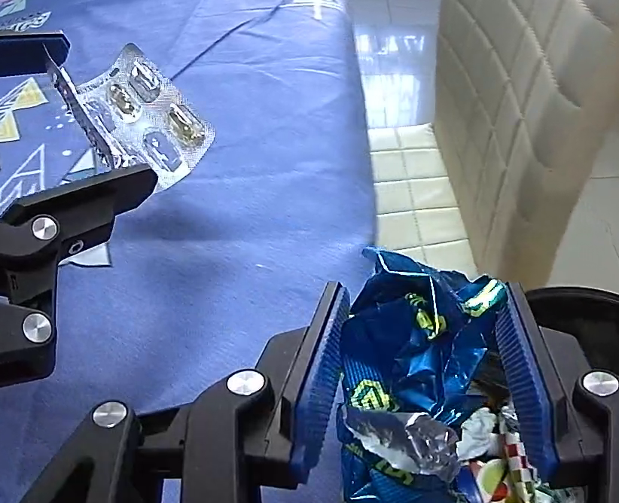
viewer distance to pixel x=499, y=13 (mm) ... 398
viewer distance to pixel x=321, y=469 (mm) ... 167
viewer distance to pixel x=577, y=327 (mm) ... 282
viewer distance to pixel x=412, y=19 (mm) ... 1944
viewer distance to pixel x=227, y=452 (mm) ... 68
